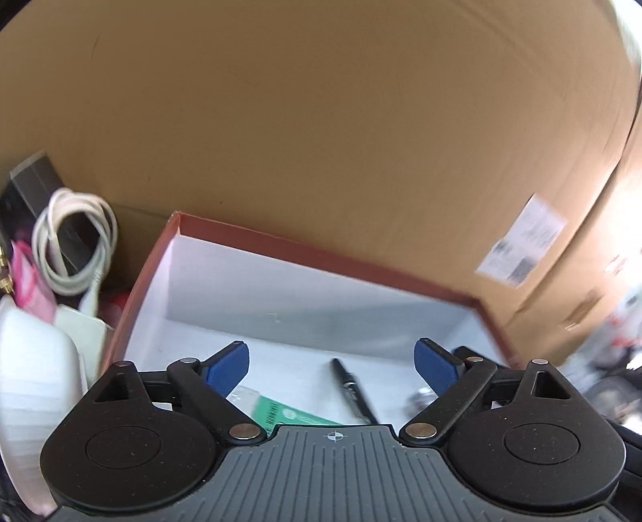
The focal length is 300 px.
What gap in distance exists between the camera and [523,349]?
0.380 m

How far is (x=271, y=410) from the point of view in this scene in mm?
164

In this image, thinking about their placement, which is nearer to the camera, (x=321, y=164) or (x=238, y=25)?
(x=238, y=25)

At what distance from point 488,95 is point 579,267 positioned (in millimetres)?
266

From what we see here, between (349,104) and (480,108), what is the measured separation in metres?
0.094

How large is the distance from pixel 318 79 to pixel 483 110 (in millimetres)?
115

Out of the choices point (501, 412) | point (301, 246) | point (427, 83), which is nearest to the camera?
point (501, 412)

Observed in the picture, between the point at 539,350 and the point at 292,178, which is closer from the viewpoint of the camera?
the point at 292,178

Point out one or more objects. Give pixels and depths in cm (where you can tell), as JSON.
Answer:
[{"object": "red-rimmed box", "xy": [321, 256], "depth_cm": 22.3}, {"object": "black marker", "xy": [355, 395], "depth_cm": 24.9}, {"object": "white tub", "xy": [32, 373]}, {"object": "green packet", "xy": [288, 413], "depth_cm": 16.8}, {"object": "coiled white cable", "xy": [72, 241]}]

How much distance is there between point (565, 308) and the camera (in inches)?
13.22

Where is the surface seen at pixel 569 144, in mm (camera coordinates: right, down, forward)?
(209, -112, 185)

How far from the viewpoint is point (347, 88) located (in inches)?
6.16

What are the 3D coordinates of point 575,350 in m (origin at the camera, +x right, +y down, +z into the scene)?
(0.492, 0.160, 0.444)

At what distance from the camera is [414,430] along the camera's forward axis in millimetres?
61

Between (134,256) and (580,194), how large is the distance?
1.377 feet

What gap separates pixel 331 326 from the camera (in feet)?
0.877

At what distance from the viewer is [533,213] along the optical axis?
22.7cm

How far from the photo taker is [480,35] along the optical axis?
13.4 centimetres
